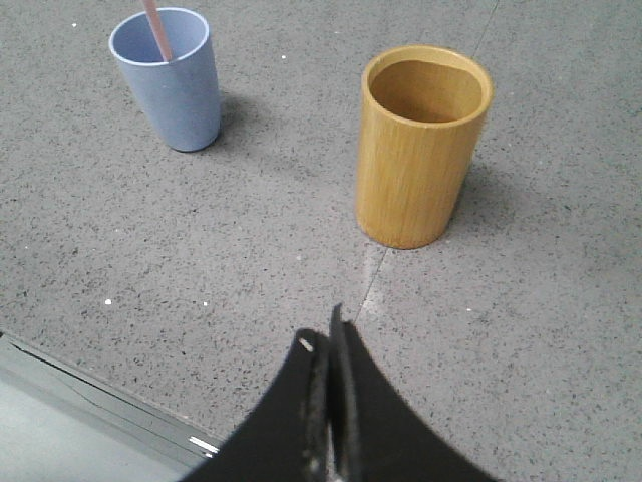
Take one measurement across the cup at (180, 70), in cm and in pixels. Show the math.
Physical size ≈ 7.5 cm
Endpoints: (132, 95), (213, 54)
Size in pixels = √((213 - 132)² + (95 - 54)²) = 91 px
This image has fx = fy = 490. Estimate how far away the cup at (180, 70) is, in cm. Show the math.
Depth = focal length × physical size / size in pixels = 490 × 7.5 / 91 = 40.4 cm
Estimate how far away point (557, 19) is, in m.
0.577
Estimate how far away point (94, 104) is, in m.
0.509
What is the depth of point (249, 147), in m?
0.468
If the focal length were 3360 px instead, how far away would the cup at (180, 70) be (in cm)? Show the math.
Depth = focal length × physical size / size in pixels = 3360 × 7.5 / 91 = 276.9 cm
